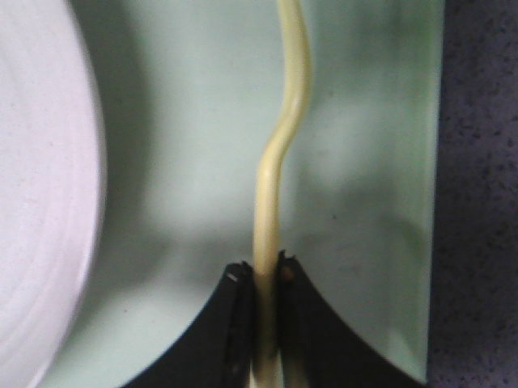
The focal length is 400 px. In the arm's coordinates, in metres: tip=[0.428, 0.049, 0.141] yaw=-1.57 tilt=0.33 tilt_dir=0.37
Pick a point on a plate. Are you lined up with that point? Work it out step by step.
Plate: pixel (189, 70)
Spot straight below the gripper: (266, 293)
Offset right in the picture ≈ -0.027 m
Offset up in the picture ≈ 0.069 m
Picture right, in the arm's axes = (cos(yaw), sin(yaw)) = (cos(-1.57), sin(-1.57)) = (0.001, -1.000)
Picture up, in the arm's axes = (-sin(yaw), cos(yaw)) = (1.000, 0.001)
Move = offset right · picture right + offset up · picture up = -0.027 · (0.001, -1.000) + 0.069 · (1.000, 0.001) = (0.069, 0.027) m
Goal = tip + move = (0.428, 0.049) + (0.069, 0.027) = (0.497, 0.076) m
Length of the move = √(0.069² + 0.027²) = 0.074 m
Lined up (within 0.02 m)? 0.074 ≥ 0.02, so no
